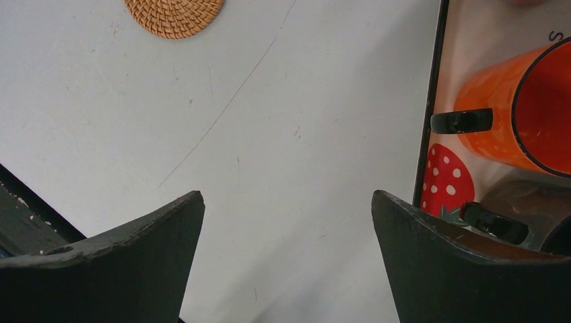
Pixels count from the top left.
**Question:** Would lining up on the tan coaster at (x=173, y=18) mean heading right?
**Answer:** No.

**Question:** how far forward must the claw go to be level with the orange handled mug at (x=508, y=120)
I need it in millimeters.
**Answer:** Measured along the approach axis, the fingertips are short of the orange handled mug at (x=508, y=120) by 50 millimeters.

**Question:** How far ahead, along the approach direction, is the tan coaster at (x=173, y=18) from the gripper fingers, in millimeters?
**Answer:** In the pointing direction, the distance still to close between the jaws and the tan coaster at (x=173, y=18) is 190 millimeters.

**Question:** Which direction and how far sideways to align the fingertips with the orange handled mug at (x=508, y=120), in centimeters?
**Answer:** With respect to the gripper tips, the lateral displacement of the orange handled mug at (x=508, y=120) is 13.6 centimeters right.

